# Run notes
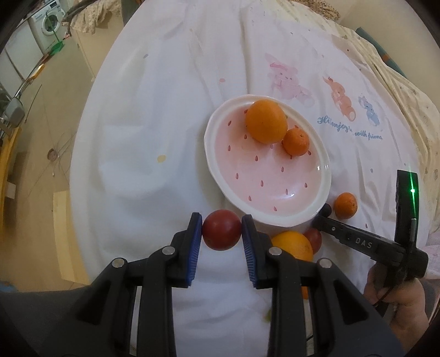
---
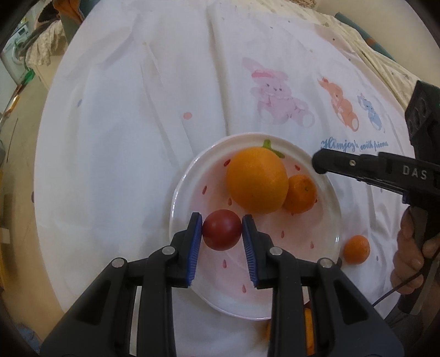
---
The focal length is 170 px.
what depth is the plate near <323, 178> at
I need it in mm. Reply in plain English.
Its depth is about 188 millimetres.
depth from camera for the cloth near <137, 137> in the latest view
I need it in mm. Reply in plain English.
Maybe 161 millimetres.
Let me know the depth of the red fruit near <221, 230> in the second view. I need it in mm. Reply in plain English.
110 millimetres or so.
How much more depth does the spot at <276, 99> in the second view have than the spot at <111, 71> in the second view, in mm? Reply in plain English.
The spot at <276, 99> in the second view is 74 millimetres farther back.
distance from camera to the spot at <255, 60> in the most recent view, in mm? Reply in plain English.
The camera is 260 millimetres from the spot at <255, 60> in the most recent view.
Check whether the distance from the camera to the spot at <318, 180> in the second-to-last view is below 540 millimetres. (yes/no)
yes
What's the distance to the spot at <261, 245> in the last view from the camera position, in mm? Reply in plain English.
Approximately 83 millimetres.
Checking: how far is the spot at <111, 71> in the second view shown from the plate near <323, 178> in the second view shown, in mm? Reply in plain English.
approx 319 millimetres
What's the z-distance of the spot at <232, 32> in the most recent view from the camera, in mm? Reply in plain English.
Roughly 271 millimetres from the viewpoint.
